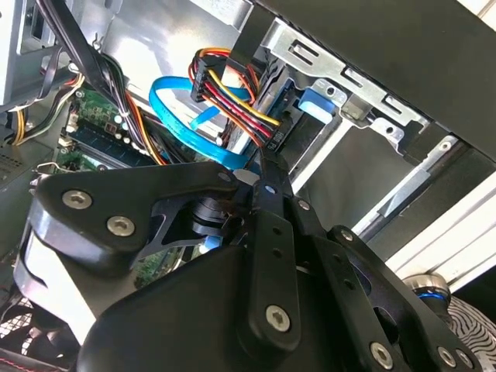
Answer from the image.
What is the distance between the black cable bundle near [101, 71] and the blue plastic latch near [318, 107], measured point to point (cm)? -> 15.9 centimetres
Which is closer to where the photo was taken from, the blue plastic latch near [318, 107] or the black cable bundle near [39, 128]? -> the blue plastic latch
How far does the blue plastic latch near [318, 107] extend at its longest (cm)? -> 1.6 centimetres
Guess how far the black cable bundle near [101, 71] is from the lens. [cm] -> 21.4 centimetres
